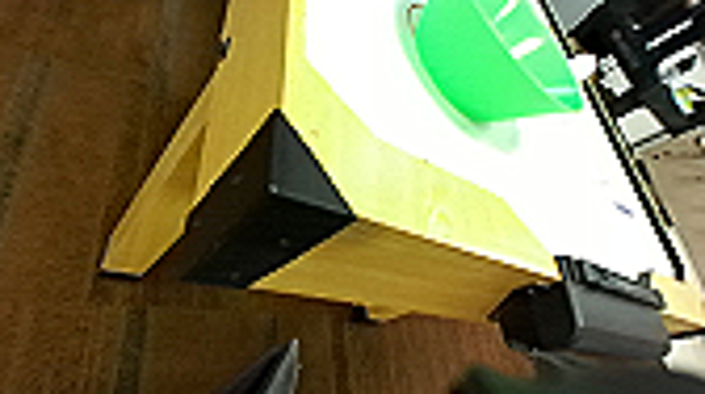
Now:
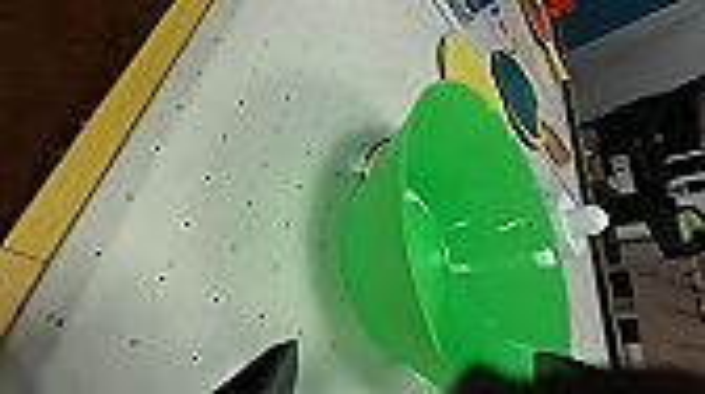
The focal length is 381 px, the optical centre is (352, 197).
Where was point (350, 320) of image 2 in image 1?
[439, 95]
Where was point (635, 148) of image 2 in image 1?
[616, 41]
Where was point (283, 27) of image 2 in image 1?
out of view
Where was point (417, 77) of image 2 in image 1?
out of view
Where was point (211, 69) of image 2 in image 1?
out of view
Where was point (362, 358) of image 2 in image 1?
[452, 116]
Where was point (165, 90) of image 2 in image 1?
out of view
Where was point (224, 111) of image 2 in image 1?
out of view
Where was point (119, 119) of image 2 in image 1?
out of view
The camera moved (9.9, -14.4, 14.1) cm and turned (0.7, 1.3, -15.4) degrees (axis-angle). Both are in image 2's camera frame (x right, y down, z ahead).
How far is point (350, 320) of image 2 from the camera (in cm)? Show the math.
In image 1: (439, 95)
Lens distortion: small
Corrected for the turn = (439, 95) rotated by (-0.7, -1.3, 15.4) degrees = (453, 126)
Parallax in y = 126 - 320 = -194 px
Pixels from centre = 126 - 197 = -71 px
Depth = (focal length * move down - pixels from centre * move ahead) / parallax = (381 * (-14.4) - (-71) * 14.1) / (-194) = (-5486.4 - (-1001.1)) / (-194) = -4485.3 / (-194) = 23.1 cm
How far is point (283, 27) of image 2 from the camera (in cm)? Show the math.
In image 1: out of view, so can't triangulate
Depth by eye: about 25.0 cm
